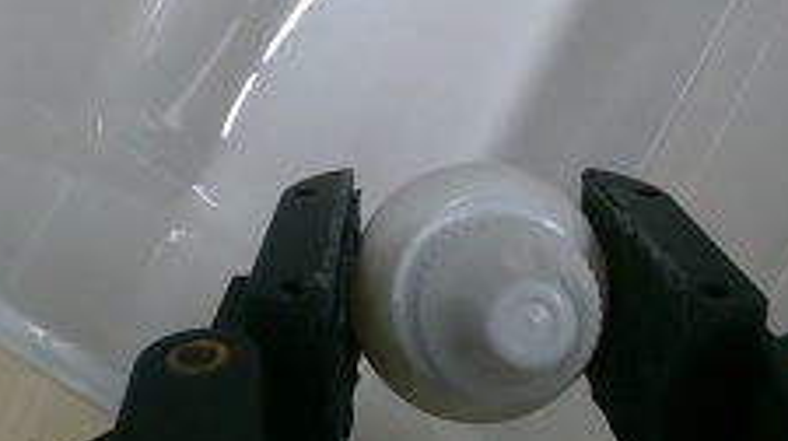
The real-world width of the white bottle at pixel (481, 292) is close to 2.8 cm.
